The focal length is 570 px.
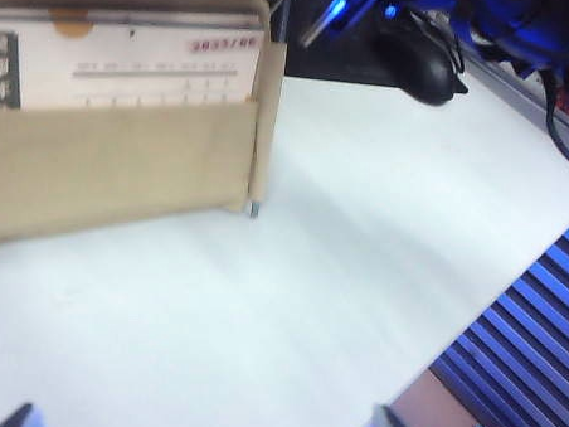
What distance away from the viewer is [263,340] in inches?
13.28

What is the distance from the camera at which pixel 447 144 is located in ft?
1.86

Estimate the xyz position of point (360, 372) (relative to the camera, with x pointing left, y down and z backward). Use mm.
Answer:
(-45, 94, -348)

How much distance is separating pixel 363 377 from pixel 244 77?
19.4cm

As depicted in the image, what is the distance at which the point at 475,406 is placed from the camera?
1272 millimetres

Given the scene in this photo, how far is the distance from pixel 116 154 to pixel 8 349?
0.384 ft

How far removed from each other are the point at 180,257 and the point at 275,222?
0.263ft

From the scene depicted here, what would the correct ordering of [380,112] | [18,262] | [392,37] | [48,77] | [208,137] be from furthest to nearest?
[392,37] > [380,112] > [208,137] > [18,262] > [48,77]

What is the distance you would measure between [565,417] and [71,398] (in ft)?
3.63

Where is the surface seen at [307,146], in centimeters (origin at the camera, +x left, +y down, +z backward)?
(-2.0, -5.7, -48.1)

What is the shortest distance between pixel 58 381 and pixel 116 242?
0.09 metres

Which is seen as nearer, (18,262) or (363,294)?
(18,262)

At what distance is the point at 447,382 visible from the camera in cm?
130.9

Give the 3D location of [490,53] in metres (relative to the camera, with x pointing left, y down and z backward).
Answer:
(-0.112, -0.087, -0.313)

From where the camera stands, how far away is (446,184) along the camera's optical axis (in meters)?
0.52

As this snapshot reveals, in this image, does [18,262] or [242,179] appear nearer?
[18,262]

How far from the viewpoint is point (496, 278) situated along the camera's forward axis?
0.45 m

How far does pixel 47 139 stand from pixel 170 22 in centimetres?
9.1

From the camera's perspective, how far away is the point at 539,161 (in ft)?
1.99

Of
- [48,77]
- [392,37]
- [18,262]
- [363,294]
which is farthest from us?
[392,37]

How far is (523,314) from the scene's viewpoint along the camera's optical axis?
3.704 ft

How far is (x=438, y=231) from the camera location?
0.47m
